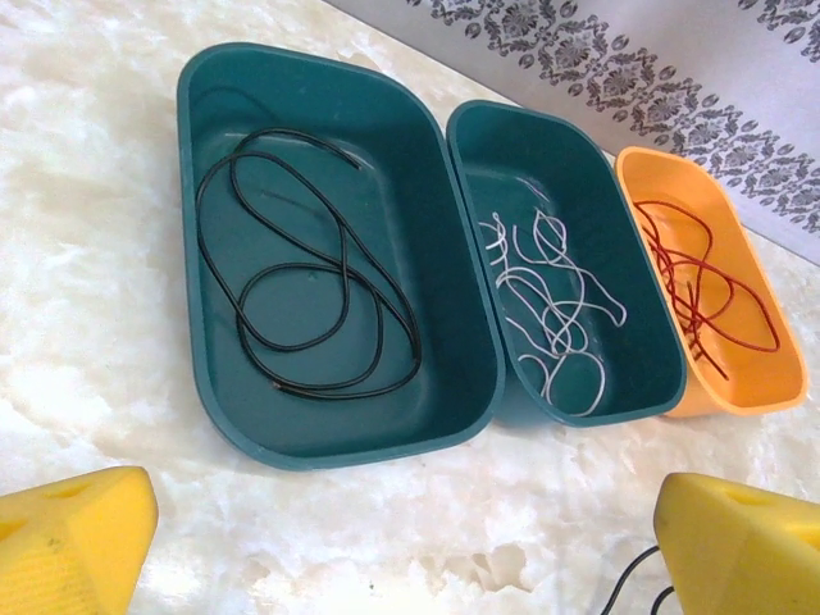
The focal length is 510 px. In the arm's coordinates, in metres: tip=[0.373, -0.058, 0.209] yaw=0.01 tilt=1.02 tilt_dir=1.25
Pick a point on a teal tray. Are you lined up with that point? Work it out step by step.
Teal tray: pixel (240, 89)
Spot straight below the gripper: (216, 542)
Gap right in the image ≈ -0.037 m (as if seen from straight overhead; perspective puts the point's pixel right of the landing spot)
Gap up in the image ≈ 0.251 m
Image right, in the arm's axes = (cos(yaw), sin(yaw)) = (cos(0.01), sin(0.01)) = (1.000, 0.010)
Image up, in the arm's axes = (-sin(yaw), cos(yaw)) = (-0.010, 1.000)
Move = gap right × image right + gap up × image up = -0.037 × (1.000, 0.010) + 0.251 × (-0.010, 1.000) = (-0.040, 0.251) m
Target = tip + move = (0.373, -0.058) + (-0.040, 0.251) = (0.333, 0.193) m
Distance to move = √((-0.040)² + 0.251²) = 0.254 m
Lined up (within 0.02 m)? 0.254 ≥ 0.02, so no
